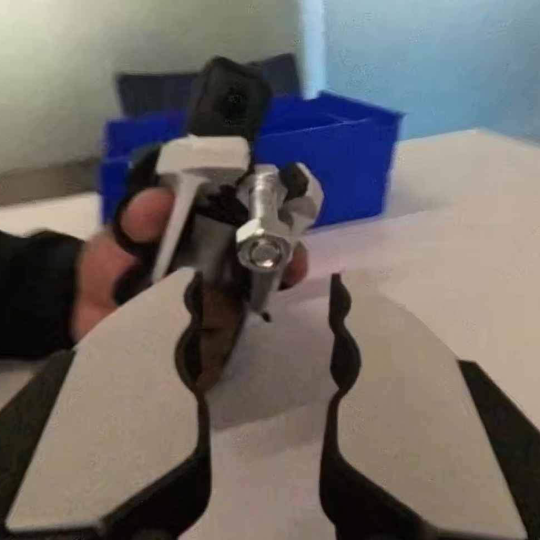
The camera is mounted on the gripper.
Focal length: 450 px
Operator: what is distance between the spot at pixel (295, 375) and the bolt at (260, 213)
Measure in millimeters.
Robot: My estimate is 151 millimeters.
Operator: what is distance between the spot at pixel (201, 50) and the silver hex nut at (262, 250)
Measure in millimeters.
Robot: My estimate is 1299 millimeters.
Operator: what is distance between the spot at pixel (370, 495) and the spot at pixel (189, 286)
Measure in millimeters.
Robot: My estimate is 66 millimeters.
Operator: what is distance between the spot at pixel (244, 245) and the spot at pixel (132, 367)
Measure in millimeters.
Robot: My estimate is 63 millimeters.
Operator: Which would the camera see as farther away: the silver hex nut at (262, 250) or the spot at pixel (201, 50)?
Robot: Looks like the spot at pixel (201, 50).
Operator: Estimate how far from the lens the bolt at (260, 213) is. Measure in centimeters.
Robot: Estimated at 14.6 centimeters.
